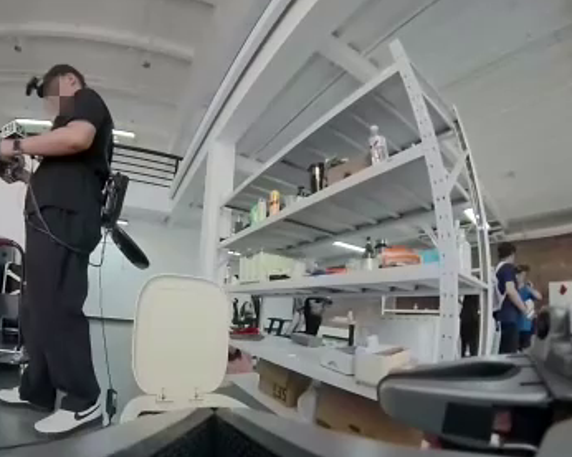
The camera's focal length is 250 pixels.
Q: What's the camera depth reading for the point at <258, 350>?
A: 4.5 feet
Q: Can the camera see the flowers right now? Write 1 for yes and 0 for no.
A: 0
